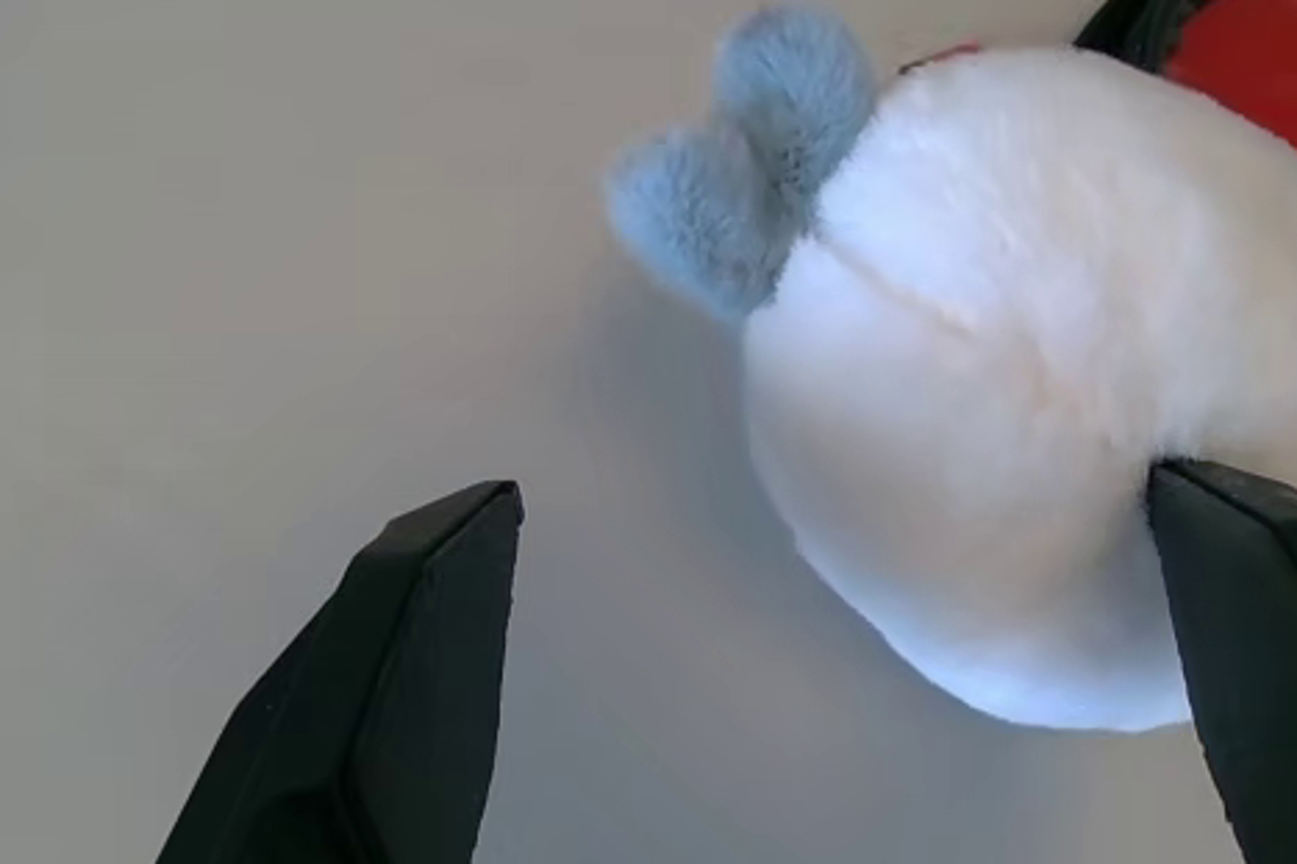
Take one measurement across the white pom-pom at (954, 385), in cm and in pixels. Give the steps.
Physical size ≈ 6.9 cm
Edge pixels: (794, 546), (1228, 112)
Size in pixels = √((1228 − 794)² + (546 − 112)²) = 614 px
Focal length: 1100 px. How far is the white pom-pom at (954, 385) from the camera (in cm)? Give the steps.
Distance = focal length × physical size ÷ size in pixels = 1100 × 6.9 ÷ 614 = 12.4 cm
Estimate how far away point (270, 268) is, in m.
0.18
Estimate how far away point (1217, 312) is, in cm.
11.3
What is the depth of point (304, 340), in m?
0.17
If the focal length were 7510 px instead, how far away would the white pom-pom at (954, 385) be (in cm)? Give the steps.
Distance = focal length × physical size ÷ size in pixels = 7510 × 6.9 ÷ 614 = 84.4 cm
